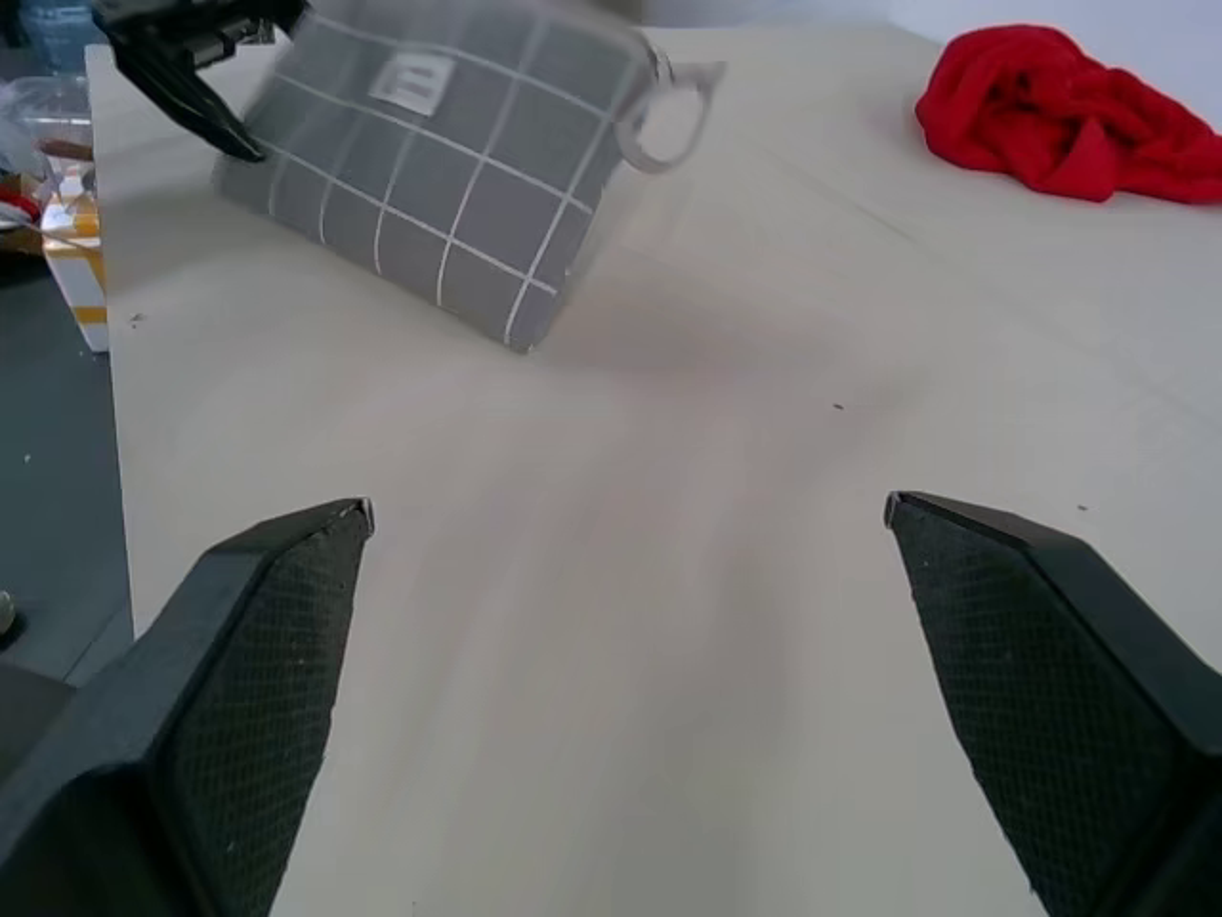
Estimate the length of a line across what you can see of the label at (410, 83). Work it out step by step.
Physical size ≈ 2.3 cm
Opposite edges: (402, 106), (421, 53)
Size in pixels = √((421 - 402)² + (106 - 53)²) = 56 px
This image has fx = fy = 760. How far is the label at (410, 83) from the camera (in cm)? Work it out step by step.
Distance from the camera = focal length · physical size / size in pixels = 760 · 2.3 / 56 = 31.2 cm
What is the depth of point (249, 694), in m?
0.066
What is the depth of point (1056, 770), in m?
0.068
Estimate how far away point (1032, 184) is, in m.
0.529
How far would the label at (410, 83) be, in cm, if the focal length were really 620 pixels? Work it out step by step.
Distance from the camera = focal length · physical size / size in pixels = 620 · 2.3 / 56 = 25.5 cm
